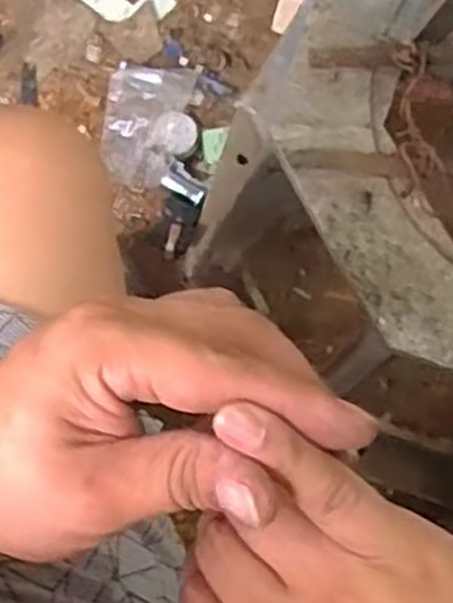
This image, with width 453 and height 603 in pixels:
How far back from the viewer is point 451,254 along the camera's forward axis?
0.56 meters

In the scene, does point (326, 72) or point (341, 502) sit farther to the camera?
point (326, 72)

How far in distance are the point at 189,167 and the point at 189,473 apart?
74.1cm

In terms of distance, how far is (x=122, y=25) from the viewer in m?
0.97

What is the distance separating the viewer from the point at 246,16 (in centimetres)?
98.7

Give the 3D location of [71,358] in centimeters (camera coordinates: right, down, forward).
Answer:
(-4.3, 1.6, 23.3)

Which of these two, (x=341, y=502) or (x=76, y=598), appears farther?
(x=76, y=598)

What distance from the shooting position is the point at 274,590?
0.805 ft

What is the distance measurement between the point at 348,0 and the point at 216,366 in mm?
440

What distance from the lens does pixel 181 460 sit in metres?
0.23

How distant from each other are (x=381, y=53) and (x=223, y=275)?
359mm

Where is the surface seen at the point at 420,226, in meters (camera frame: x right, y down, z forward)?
(0.128, -0.050, 0.570)

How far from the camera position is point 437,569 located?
236 mm

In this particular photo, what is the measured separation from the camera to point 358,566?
234mm

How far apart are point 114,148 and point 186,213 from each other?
4.28 inches

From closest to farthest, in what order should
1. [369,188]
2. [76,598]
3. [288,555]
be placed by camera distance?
[288,555] < [76,598] < [369,188]

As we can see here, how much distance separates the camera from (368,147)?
577 mm

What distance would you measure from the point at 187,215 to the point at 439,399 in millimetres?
332

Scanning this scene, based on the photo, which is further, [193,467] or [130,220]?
[130,220]

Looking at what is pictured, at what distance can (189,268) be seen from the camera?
0.90m

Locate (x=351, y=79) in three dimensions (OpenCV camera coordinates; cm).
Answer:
(8.5, -15.2, 58.2)

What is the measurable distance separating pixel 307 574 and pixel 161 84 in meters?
0.78

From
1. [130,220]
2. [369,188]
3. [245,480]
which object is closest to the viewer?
[245,480]
